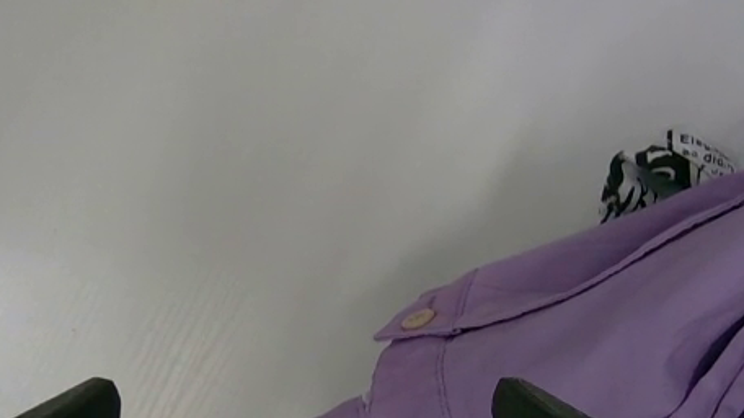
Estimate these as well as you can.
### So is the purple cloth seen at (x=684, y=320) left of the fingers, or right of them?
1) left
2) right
2) right

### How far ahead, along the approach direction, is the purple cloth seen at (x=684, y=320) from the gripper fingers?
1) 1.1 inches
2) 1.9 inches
2) 1.9 inches

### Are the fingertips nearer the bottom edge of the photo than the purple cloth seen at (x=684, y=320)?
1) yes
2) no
1) yes

